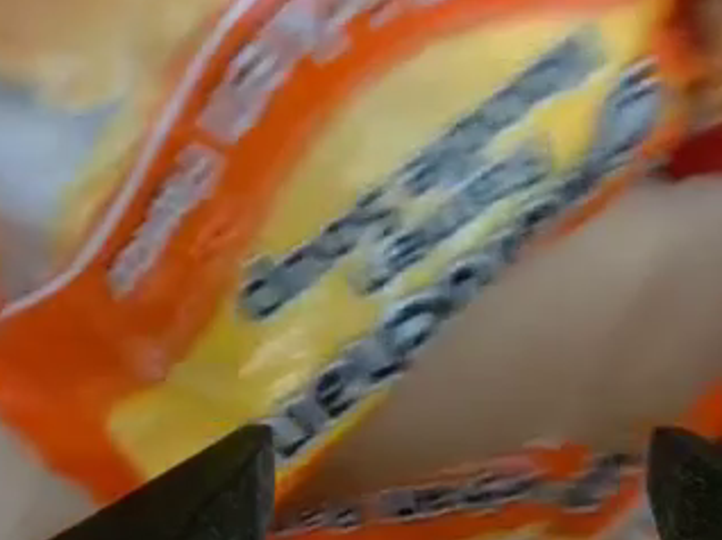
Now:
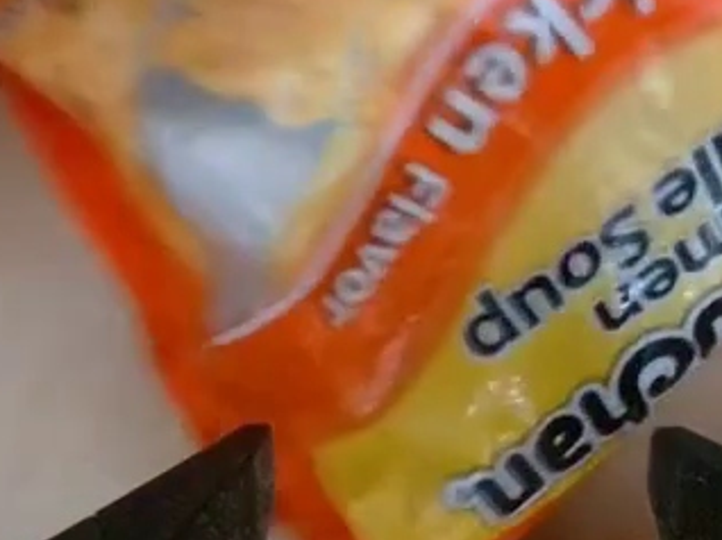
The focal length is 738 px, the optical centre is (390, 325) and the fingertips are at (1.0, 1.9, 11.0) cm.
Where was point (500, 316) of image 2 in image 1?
[272, 283]
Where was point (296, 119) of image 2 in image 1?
[69, 102]
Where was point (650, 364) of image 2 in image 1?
[410, 321]
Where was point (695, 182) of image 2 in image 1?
[435, 168]
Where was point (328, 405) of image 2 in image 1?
[118, 367]
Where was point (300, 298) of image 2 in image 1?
[85, 269]
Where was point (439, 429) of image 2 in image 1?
[224, 384]
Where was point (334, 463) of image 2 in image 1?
[126, 420]
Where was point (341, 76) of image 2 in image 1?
[113, 64]
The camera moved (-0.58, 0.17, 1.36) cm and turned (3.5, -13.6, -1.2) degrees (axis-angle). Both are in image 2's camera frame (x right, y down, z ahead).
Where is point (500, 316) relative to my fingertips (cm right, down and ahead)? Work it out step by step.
Match in image 1: (272, 283)
Lens distortion: small
Without the rotation = (272, 283) rotated by (-3.5, 13.6, 1.2) degrees = (449, 328)
Shift in x = 449 - 500 = -51 px
Pixels from centre = 449 - 390 = 59 px
Depth = (focal length * move right - pixels from centre * move ahead) / shift = (738 * (-0.58) - 59 * 1.36) / (-51) = (-428.04 - 80.24) / (-51) = -508.28 / (-51) = 10.0 cm
Right of the camera = (x - centre x) * depth / focal length = (500 - 390) * 10.0 / 738 = 1.5 cm
Down from the camera = (y - centre y) * depth / focal length = (316 - 325) * 10.0 / 738 = -0.1 cm
From the fingertips = (right, down, depth) - fingertips = (1.5, -0.1, 10.0) - (1.0, 1.9, 11.0) = (0.5, -2.0, -1.0) cm
Is that point where the fingertips would close? no
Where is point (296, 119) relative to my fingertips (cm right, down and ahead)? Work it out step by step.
Match in image 1: (69, 102)
Lens distortion: small
Without the rotation = (69, 102) rotated by (-3.5, 13.6, 1.2) degrees = (268, 159)
Shift in y = 159 - 119 = 40 px
Pixels from centre = 159 - 325 = -166 px
Depth = (focal length * move down - pixels from centre * move ahead) / shift = (738 * 0.17 - (-166) * 1.36) / 40 = (125.46 - (-225.76)) / 40 = 351.22 / 40 = 8.8 cm
Right of the camera = (x - centre x) * depth / focal length = (296 - 390) * 8.8 / 738 = -1.1 cm
Down from the camera = (y - centre y) * depth / focal length = (119 - 325) * 8.8 / 738 = -2.5 cm
From the fingertips = (right, down, depth) - fingertips = (-1.1, -2.5, 8.8) - (1.0, 1.9, 11.0) = (-2.1, -4.4, -2.2) cm
Is that point where the fingertips would close? no
